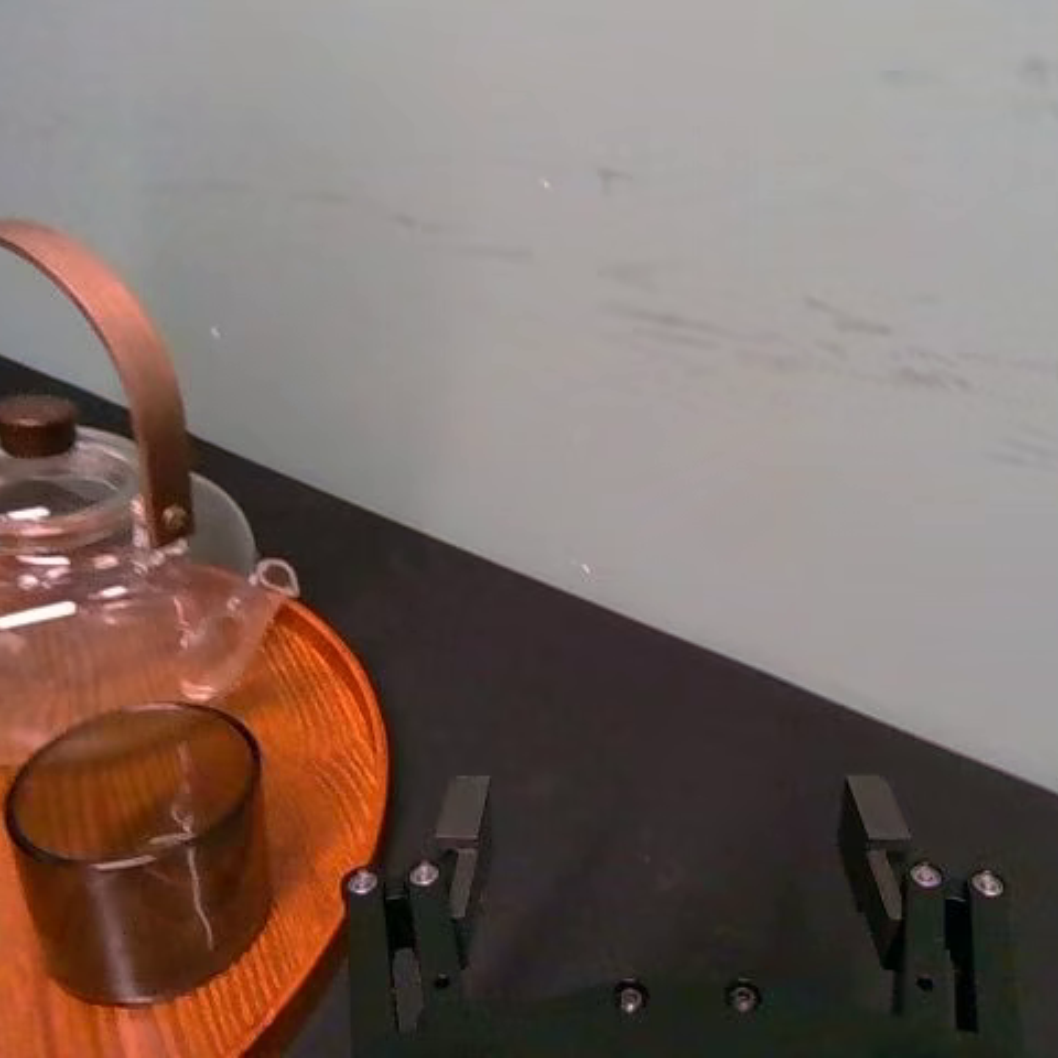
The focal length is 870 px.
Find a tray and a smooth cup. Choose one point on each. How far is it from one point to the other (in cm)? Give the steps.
Tray: at (307, 699), depth ≈ 37.1 cm
Smooth cup: at (135, 821), depth ≈ 28.9 cm
Difference across the image ≈ 3.8 cm
Depth difference = 37.1 - 28.9 = 8.2 cm
Distance = √(difference across the image² + depth difference²) = √(3.8² + 8.2²) = 9.0 cm
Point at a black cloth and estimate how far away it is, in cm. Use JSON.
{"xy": [664, 787], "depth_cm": 36.3}
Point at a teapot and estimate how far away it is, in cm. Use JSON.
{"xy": [95, 578], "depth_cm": 30.3}
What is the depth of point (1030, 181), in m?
0.33
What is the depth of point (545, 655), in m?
0.43
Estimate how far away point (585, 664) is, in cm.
43.1
